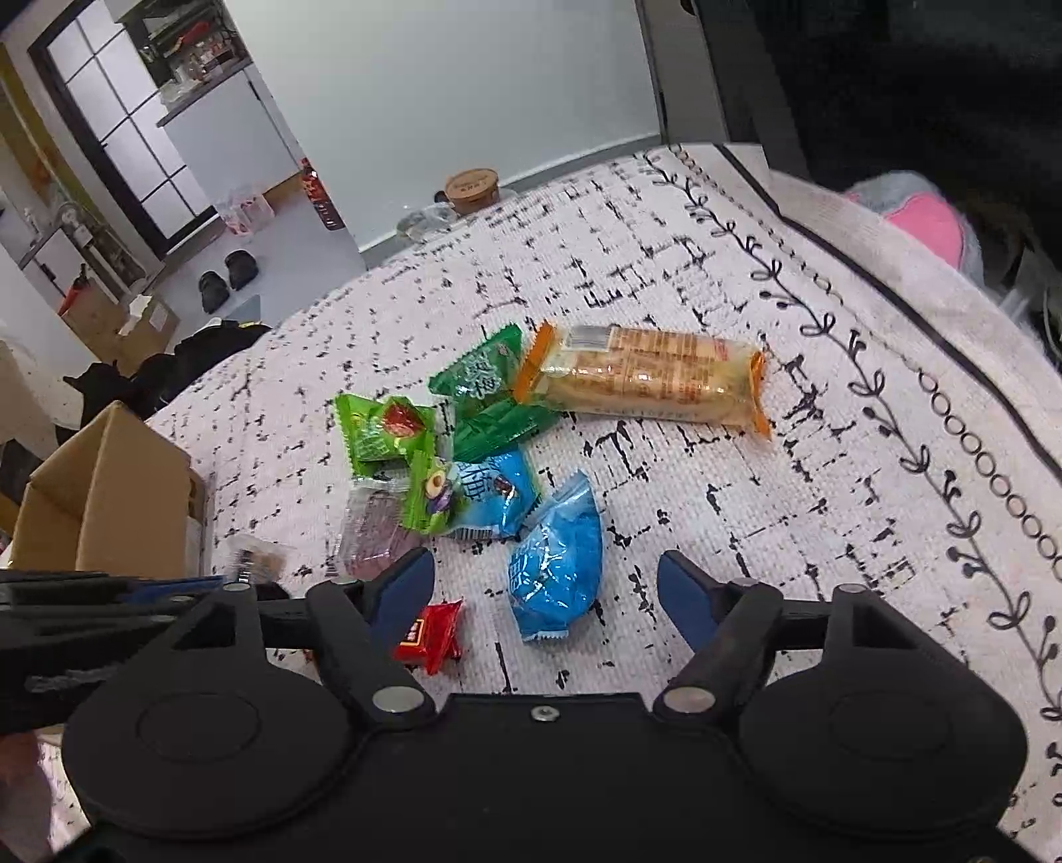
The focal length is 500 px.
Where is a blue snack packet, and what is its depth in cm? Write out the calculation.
Pixel: (555, 570)
Edges: (511, 557), (602, 554)
Size in the image = √((602 − 511)² + (557 − 554)²) = 91 px
Physical size ≈ 3.3 cm
Depth = focal length × physical size ÷ size in the image = 500 × 3.3 ÷ 91 = 18.1 cm
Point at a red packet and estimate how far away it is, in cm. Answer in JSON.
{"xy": [429, 642], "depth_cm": 17.5}
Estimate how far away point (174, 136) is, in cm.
150.0
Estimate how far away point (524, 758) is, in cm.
4.7
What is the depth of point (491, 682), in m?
0.176
